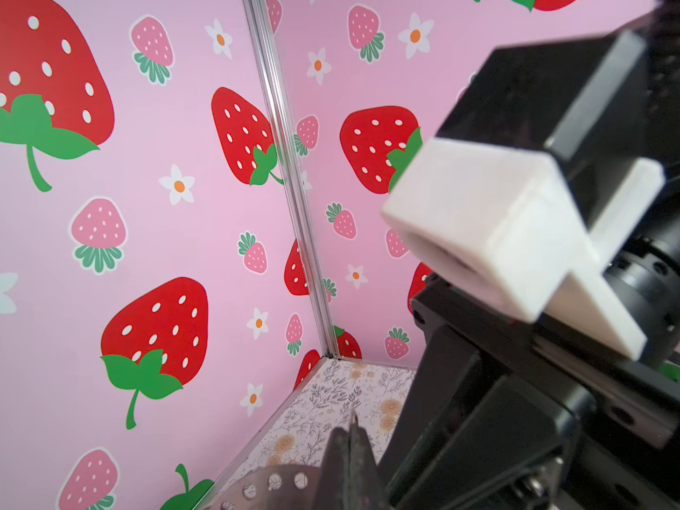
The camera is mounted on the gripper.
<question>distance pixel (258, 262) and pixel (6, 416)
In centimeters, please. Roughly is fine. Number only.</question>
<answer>42</answer>
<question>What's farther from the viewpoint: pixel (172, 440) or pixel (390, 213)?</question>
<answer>pixel (172, 440)</answer>
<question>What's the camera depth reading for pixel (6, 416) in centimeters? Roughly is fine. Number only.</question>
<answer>37</answer>
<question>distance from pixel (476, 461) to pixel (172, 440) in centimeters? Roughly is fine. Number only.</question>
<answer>58</answer>
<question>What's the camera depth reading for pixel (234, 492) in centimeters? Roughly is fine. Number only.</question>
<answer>10</answer>
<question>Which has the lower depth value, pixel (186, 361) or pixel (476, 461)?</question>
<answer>pixel (476, 461)</answer>
